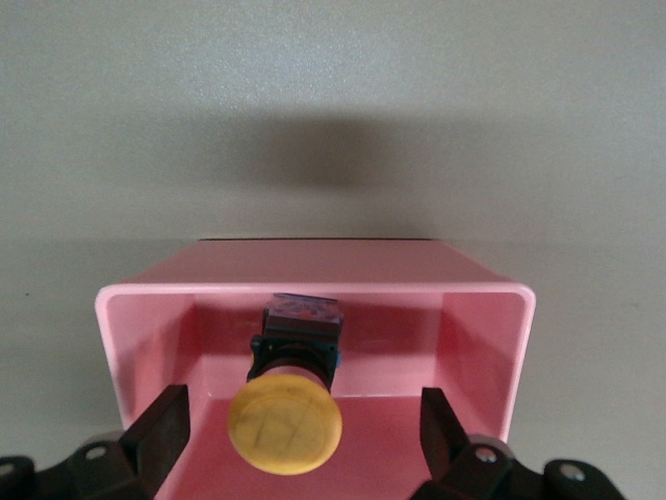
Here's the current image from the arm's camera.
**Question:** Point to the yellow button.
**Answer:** (286, 421)

